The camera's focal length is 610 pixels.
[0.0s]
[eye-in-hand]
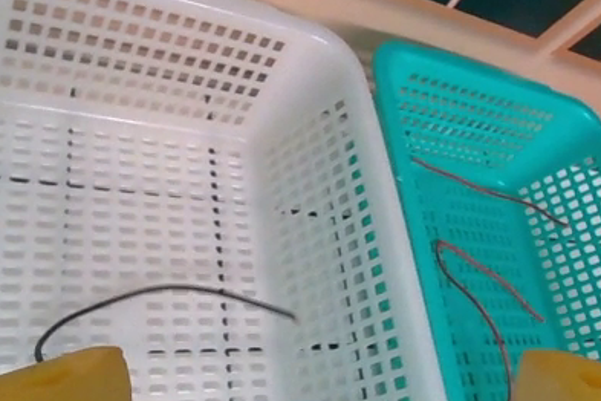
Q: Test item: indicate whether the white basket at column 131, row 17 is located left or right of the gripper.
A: Pretty sure it's left.
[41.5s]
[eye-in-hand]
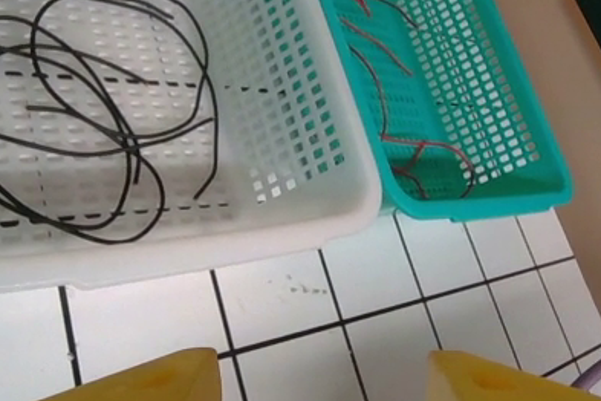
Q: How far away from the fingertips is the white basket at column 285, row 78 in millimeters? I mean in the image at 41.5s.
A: 349 mm.
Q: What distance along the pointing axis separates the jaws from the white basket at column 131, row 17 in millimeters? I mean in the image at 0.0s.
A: I'd say 289 mm.
